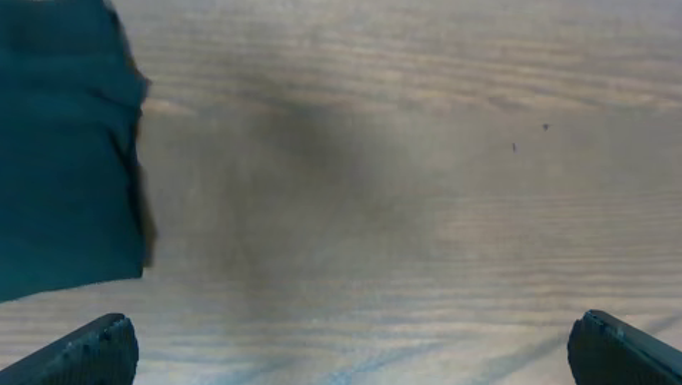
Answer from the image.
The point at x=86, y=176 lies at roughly 0.30 meters from the camera.
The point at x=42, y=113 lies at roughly 0.30 meters from the camera.
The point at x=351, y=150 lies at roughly 0.36 meters from the camera.
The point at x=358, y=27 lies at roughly 0.40 meters from the camera.
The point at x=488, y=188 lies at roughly 0.37 meters from the camera.
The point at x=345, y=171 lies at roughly 0.36 meters from the camera.
